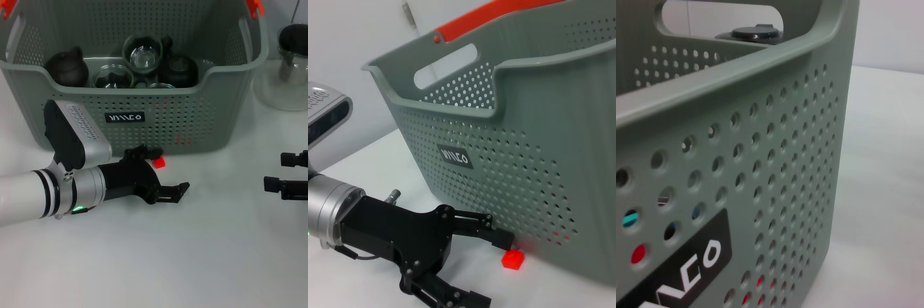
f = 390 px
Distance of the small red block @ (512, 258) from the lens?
369 millimeters

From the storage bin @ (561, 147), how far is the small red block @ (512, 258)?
158 millimeters

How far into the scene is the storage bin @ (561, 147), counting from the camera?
251 millimeters

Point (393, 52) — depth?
486 millimeters

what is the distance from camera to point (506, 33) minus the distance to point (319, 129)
218 millimeters

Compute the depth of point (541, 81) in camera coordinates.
227 millimeters

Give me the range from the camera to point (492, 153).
313 millimeters

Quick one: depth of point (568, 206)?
279 millimeters

